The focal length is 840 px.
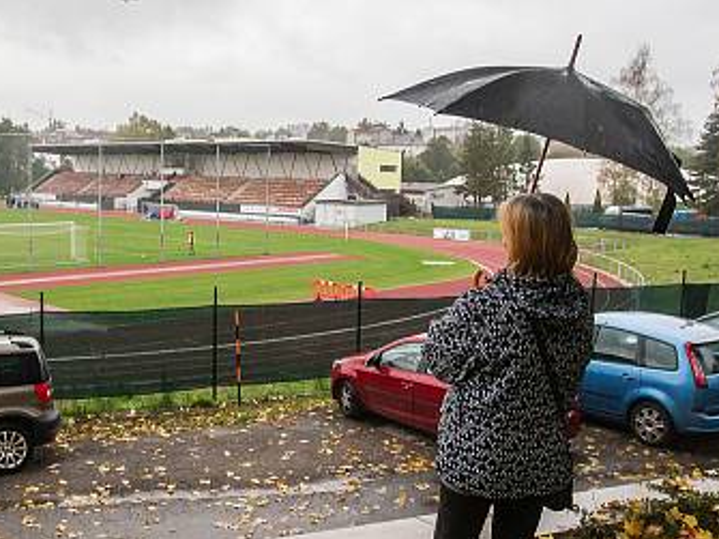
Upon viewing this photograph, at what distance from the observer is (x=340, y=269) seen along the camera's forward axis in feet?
130

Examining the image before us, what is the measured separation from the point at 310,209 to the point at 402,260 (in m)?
27.7

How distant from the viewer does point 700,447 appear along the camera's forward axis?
11642 millimetres

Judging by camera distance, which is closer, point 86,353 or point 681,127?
point 86,353

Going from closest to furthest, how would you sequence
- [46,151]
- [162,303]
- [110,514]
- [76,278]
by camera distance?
1. [110,514]
2. [162,303]
3. [76,278]
4. [46,151]

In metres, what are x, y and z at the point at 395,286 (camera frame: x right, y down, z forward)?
(1.38, 0.62, 34.76)

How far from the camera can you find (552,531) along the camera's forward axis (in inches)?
212

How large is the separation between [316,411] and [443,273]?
26.2 m

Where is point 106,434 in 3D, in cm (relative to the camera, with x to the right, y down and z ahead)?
(-367, 235, 1214)

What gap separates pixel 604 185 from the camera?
75.0 m

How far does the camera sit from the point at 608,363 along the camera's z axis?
11.9 m

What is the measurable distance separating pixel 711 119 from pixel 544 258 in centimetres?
8630

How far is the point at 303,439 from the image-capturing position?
38.9 ft

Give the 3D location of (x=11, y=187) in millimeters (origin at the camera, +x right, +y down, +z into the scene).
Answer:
(-26994, -6328, 63036)

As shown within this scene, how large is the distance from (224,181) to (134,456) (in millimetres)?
68862

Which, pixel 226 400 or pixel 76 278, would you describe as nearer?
pixel 226 400

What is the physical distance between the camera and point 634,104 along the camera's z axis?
4556 millimetres

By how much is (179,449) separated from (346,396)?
2767 millimetres

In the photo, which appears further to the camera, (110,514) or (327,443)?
(327,443)

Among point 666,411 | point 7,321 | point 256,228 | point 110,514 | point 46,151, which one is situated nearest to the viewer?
point 110,514

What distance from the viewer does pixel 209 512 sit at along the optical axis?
8180mm

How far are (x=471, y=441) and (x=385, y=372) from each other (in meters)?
9.15

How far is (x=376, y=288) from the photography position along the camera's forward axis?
1327 inches
